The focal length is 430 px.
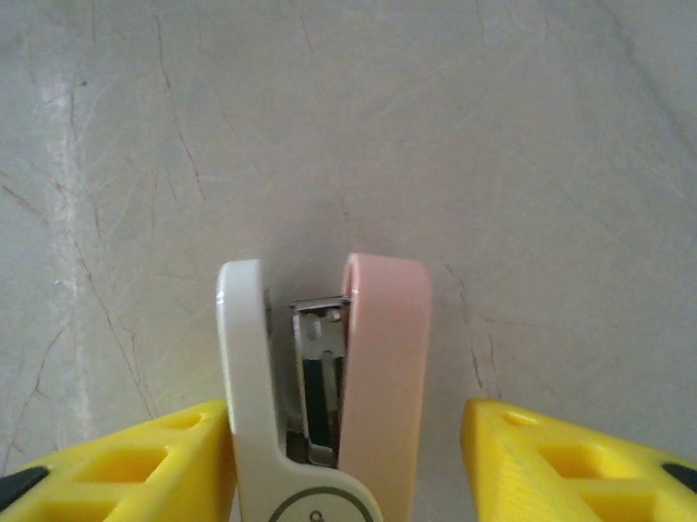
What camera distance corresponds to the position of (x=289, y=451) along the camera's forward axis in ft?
0.29

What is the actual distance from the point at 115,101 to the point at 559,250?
113 mm

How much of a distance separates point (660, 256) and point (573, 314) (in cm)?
2.6

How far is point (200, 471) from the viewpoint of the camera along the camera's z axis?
0.08 meters

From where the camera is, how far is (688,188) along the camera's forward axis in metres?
0.10

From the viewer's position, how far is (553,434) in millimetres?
72

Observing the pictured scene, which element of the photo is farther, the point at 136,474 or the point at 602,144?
the point at 602,144

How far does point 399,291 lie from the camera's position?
3.16 inches

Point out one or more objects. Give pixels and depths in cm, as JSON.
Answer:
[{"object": "stapler", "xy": [387, 360], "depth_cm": 8.0}]

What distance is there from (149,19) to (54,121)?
3.3cm

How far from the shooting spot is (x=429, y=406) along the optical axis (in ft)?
0.35

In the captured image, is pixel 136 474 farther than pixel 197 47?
No

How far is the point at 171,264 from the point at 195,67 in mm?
47

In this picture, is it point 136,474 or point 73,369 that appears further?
point 73,369

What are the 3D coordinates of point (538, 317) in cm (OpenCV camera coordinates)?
(4.8, 1.4, 10.6)

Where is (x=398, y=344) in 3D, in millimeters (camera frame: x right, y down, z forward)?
(10, 15, 80)

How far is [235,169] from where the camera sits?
0.334 feet

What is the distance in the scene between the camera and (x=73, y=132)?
100 mm
